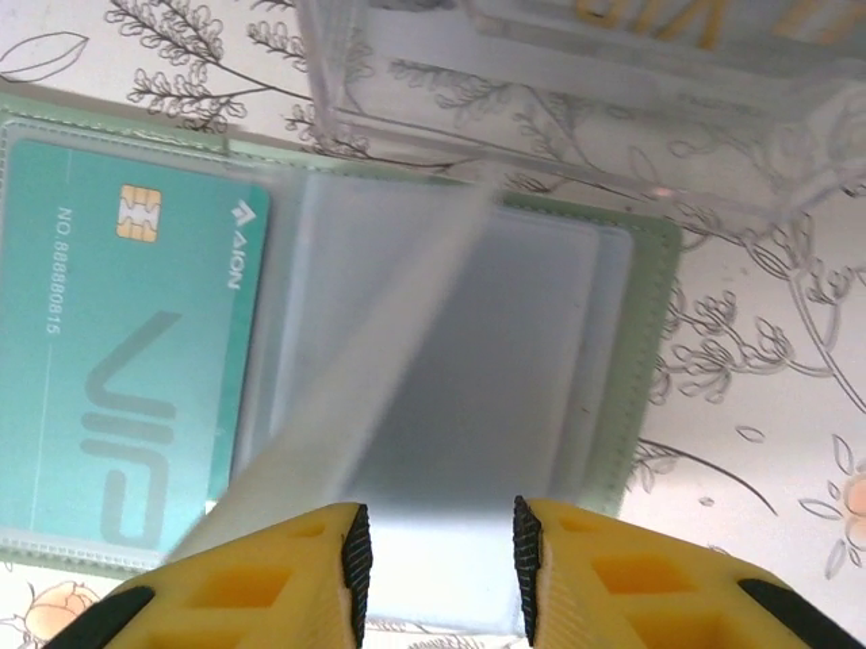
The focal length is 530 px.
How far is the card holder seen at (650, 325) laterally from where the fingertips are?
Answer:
4.9 cm to the right or so.
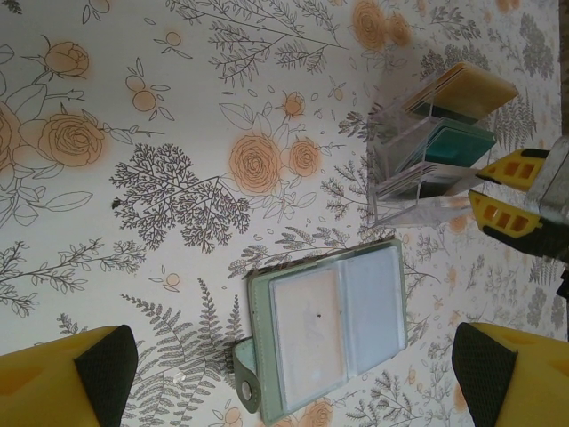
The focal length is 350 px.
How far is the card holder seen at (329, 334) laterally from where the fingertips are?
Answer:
2.9 cm to the right or so.
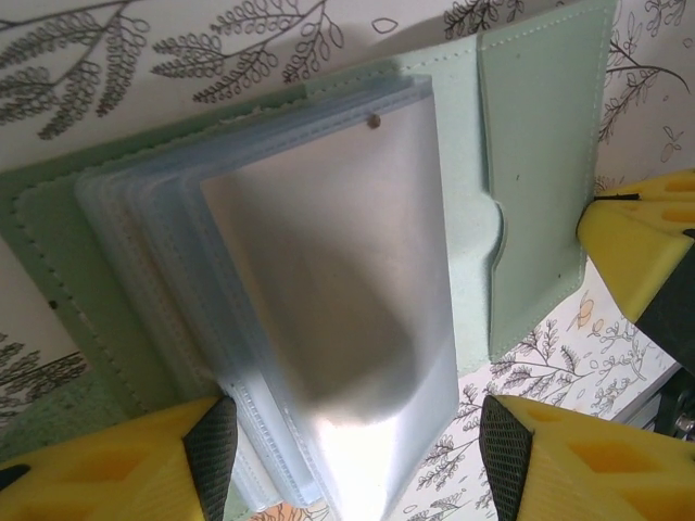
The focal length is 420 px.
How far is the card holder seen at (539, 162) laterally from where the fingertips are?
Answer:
5.5 cm to the right or so.
